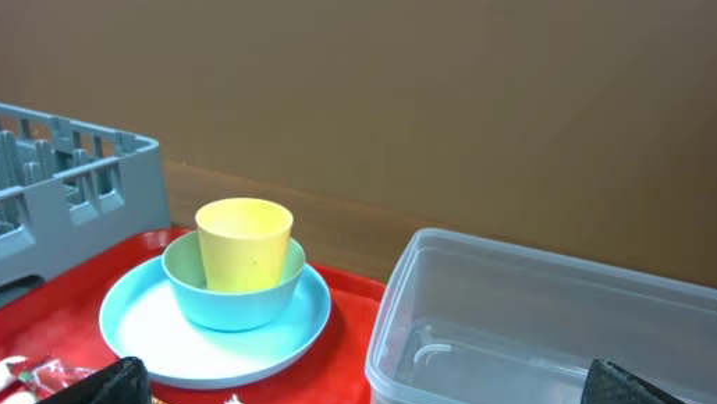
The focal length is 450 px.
Relative to the camera, the spot at column 448, row 389 sits at a depth of 0.341 m.
Of the spot at column 67, row 205 and the spot at column 298, row 152, the shallower in depth is the spot at column 67, row 205.
The spot at column 247, row 126 sits 0.661 m from the camera.
The distance from the spot at column 344, row 234 to the spot at column 67, row 205 is 0.289 m.
The Euclidean distance from the spot at column 382, row 109 to the spot at column 298, row 152 measures 0.140 m.
Going straight from the spot at column 448, row 389 to the spot at column 80, row 322 covers 0.298 m.
The distance between the lens and the spot at column 80, row 322 is 0.363 m.
